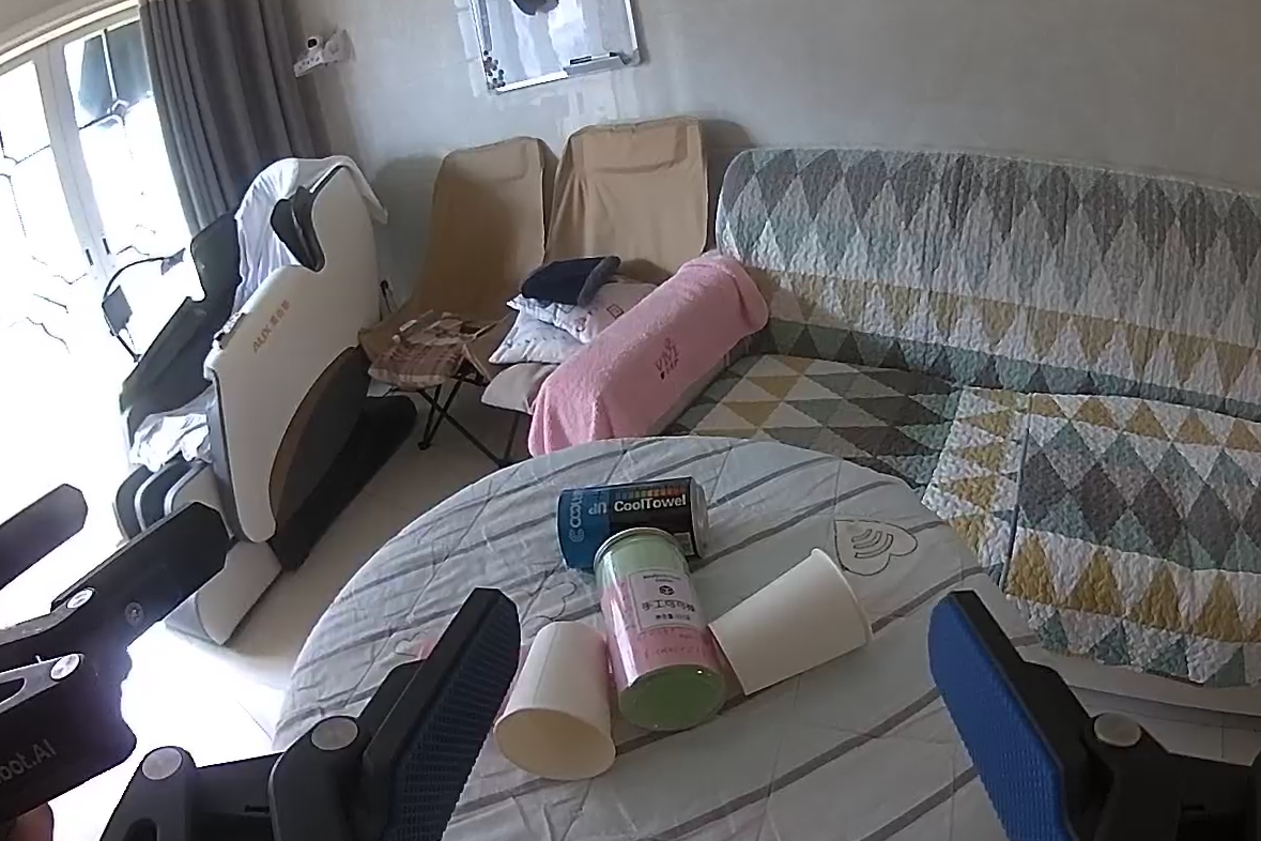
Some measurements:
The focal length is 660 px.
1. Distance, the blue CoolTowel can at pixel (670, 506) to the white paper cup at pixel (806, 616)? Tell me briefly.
Straight line: 5.9 inches.
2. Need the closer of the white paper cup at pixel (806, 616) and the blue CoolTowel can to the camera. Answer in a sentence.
It looks like the white paper cup is nearer.
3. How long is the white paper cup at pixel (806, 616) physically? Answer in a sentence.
It's 3.5 inches long.
